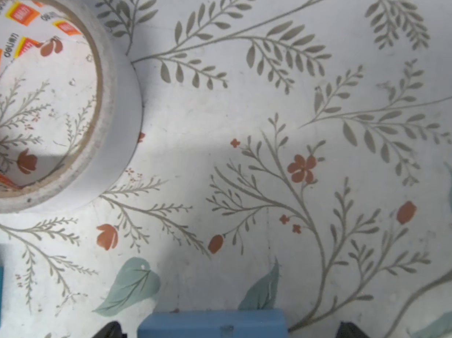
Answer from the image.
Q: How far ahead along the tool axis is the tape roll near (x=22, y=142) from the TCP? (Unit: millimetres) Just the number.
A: 61
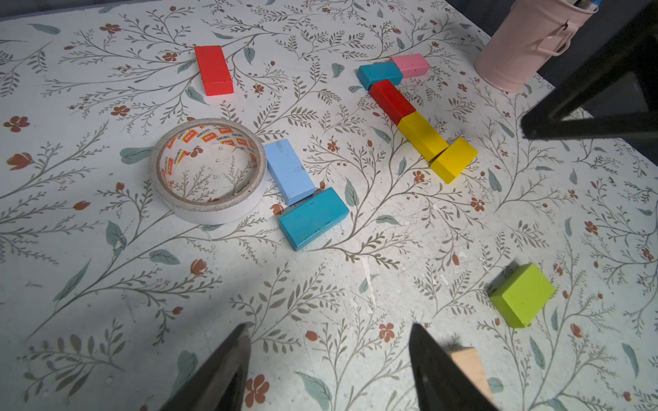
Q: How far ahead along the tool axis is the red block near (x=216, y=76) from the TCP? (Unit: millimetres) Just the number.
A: 222
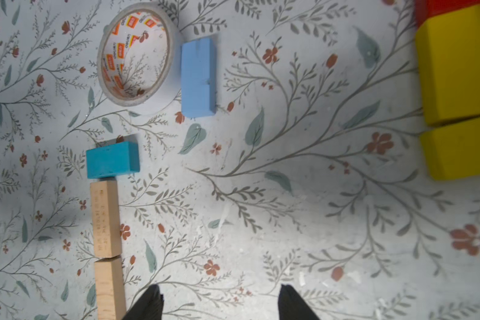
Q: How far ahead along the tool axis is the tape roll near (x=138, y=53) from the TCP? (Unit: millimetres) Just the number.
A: 195
